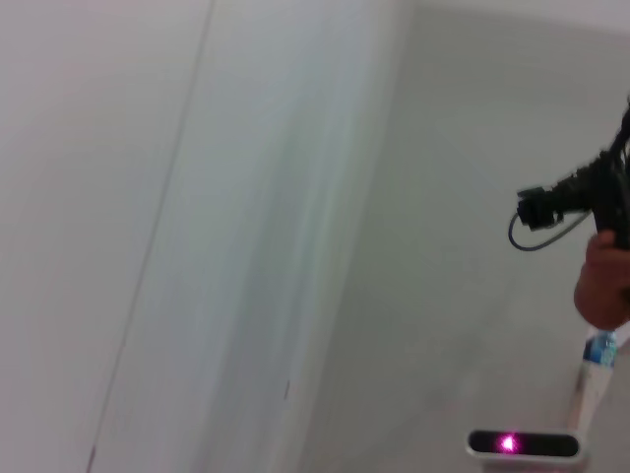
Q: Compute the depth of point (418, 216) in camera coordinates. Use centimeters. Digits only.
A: 168.0
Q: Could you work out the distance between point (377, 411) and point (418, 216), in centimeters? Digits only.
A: 56.1
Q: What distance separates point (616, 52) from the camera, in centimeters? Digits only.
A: 171.7
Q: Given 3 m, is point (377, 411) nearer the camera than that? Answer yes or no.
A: yes
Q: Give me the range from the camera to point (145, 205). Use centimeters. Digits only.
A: 64.0
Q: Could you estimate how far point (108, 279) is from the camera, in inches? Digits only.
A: 24.2
